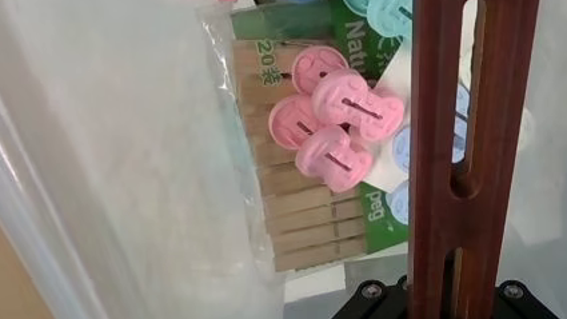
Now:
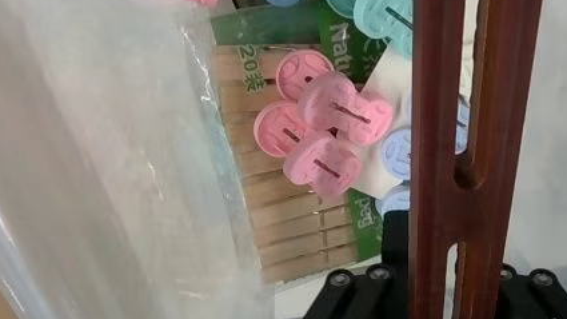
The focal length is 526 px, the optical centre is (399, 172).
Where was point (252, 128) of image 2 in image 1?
[267, 121]
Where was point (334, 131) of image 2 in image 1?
[346, 126]
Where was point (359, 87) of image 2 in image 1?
[372, 83]
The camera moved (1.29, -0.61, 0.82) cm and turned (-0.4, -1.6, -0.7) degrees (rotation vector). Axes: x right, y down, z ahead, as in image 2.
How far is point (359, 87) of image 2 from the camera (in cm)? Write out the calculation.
Same point in image 1: (372, 83)
Lens distortion: small
With the camera's turn undone = (372, 83) rotated by (0.4, 1.6, 0.7) degrees = (388, 79)
Shift in x = 388 - 359 = 29 px
Pixels from centre = 388 - 399 = -11 px
Depth = (focal length * move right - pixels from centre * move ahead) / shift = (526 * 1.29 - (-11) * 0.82) / 29 = (678.54 - (-9.02)) / 29 = 687.56 / 29 = 23.7 cm
